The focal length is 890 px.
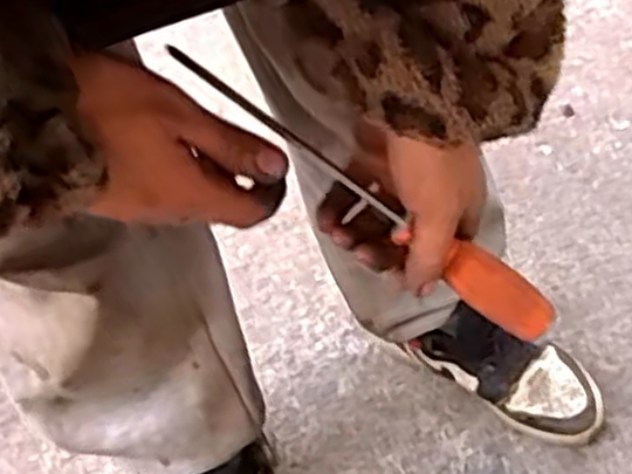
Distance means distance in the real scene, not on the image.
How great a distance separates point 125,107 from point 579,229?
74.5cm

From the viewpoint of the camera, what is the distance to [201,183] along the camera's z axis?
463 millimetres

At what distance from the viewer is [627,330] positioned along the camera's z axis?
3.134 ft

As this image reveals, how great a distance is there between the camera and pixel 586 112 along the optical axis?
1.172m

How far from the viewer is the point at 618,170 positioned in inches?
43.82

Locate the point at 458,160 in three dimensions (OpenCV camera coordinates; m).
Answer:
(0.076, -0.040, 0.471)

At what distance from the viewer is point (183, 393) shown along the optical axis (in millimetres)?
776

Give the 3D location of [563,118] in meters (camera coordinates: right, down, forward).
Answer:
(0.331, -0.160, 1.174)

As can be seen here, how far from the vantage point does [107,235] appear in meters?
0.679

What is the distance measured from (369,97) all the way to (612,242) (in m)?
0.714

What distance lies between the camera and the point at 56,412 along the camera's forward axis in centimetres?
77.5

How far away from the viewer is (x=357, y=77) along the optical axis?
0.413 m

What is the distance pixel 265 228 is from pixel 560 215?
0.372m

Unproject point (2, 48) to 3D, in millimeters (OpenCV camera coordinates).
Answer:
(-112, -69, 392)

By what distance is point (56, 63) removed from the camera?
16.49 inches
